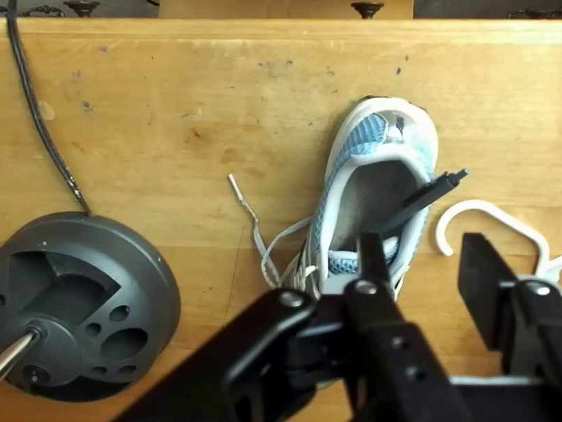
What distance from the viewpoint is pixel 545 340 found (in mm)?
94

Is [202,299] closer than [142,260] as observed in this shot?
No

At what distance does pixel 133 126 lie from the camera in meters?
0.437

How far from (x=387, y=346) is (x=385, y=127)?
253 mm

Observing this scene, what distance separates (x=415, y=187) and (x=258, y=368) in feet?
0.897

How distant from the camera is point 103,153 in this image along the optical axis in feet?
1.473

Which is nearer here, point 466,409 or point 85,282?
point 466,409

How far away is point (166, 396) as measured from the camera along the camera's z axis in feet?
0.300

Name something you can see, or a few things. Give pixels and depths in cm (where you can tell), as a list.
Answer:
- dark marker (416, 204): 33.7 cm
- sneaker (426, 128): 35.6 cm
- white hanger (502, 217)

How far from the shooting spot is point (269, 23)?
400 mm

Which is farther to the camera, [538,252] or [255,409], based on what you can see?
[538,252]

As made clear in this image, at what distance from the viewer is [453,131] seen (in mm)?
406

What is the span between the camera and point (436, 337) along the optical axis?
1.574 ft

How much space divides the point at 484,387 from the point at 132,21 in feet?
1.314

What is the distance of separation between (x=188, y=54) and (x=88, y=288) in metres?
0.215

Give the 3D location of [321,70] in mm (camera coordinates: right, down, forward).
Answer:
(33, -112, 401)

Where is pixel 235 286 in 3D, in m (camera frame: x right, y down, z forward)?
(-0.042, 0.071, 0.484)

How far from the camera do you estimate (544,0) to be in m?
1.027
